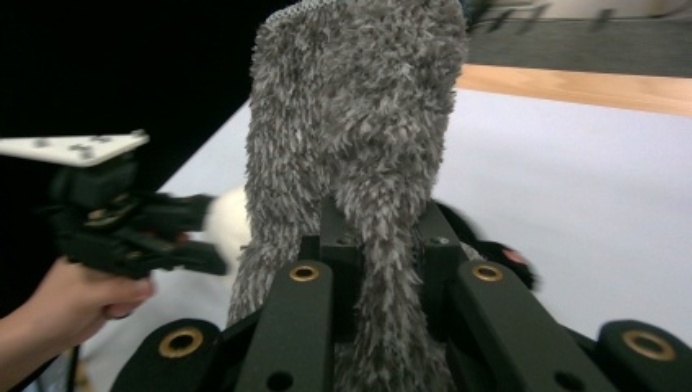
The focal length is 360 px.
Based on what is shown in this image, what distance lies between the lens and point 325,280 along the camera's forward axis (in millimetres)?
70

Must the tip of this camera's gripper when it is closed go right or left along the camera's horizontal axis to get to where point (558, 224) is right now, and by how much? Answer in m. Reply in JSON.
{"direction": "right", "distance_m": 0.160}

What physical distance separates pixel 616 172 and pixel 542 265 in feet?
0.34

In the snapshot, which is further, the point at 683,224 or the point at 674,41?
the point at 674,41

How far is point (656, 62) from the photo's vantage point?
1.11m

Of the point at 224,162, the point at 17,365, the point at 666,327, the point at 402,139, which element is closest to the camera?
the point at 402,139

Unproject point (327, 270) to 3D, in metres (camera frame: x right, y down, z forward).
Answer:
(-0.004, 0.015, 0.072)

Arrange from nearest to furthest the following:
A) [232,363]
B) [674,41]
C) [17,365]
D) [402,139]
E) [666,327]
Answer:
[232,363] < [402,139] < [666,327] < [17,365] < [674,41]

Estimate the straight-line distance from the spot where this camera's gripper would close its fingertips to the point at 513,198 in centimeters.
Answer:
23.9

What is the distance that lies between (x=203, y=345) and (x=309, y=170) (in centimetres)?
5.8

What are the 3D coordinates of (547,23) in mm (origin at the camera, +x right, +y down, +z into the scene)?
(818, -695, 1424)

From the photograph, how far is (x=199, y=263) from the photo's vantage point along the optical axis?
255 millimetres

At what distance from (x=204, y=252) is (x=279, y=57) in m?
0.19

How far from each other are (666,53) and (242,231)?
1.47m

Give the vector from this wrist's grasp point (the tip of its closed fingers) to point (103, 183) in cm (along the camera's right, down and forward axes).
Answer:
(-18.2, -1.5, 14.0)

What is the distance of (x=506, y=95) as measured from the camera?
38.6 cm

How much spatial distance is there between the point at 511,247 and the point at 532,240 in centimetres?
1.7

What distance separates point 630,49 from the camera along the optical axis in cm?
117.9

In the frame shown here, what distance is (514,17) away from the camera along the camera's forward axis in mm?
1532

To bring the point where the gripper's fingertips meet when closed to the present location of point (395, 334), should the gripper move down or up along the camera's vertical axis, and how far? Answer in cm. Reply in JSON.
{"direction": "down", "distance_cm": 2.4}

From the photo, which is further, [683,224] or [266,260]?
[683,224]

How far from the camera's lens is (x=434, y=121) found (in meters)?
0.09

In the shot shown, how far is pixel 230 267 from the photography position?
0.25 m

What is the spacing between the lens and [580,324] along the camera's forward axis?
9.25 inches

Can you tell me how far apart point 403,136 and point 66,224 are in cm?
27.3

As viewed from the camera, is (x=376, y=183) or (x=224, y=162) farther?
(x=224, y=162)

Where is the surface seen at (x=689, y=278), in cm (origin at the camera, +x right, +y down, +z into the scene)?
(22.0, 5.3, 22.6)
